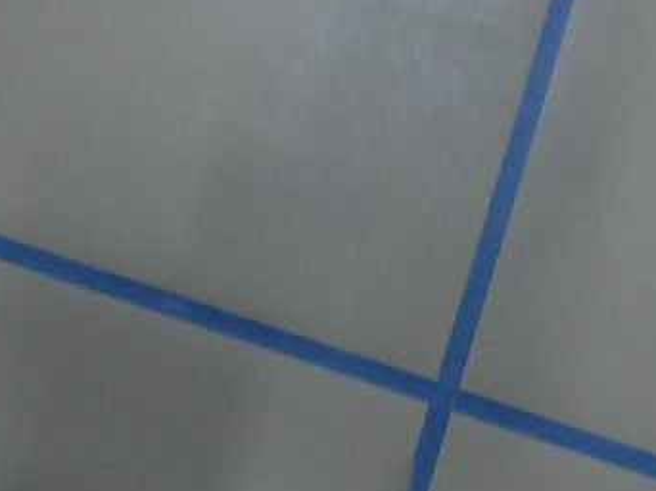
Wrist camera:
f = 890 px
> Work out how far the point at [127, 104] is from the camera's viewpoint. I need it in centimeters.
About 39 centimeters.
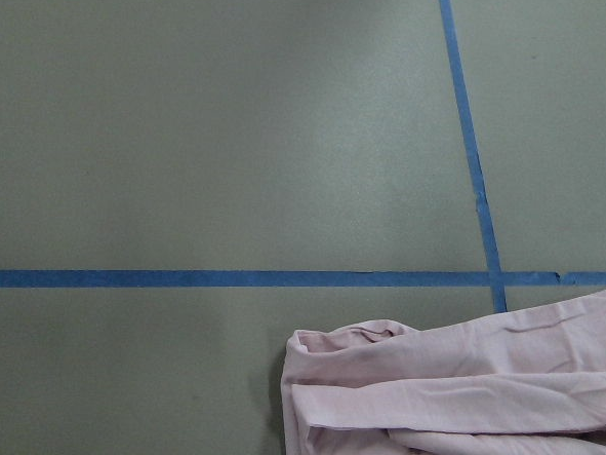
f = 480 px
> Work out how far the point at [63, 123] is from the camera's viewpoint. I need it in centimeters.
About 30 centimeters.
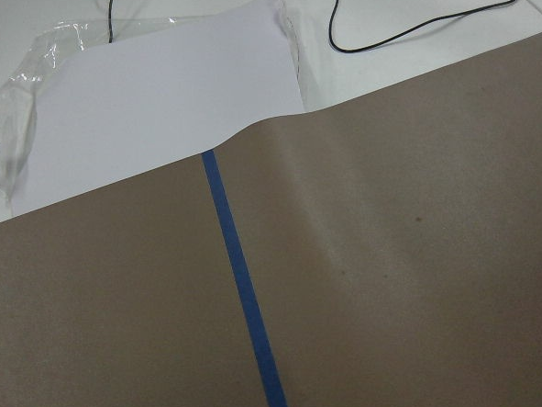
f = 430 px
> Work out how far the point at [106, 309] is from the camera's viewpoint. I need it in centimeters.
About 28 centimeters.
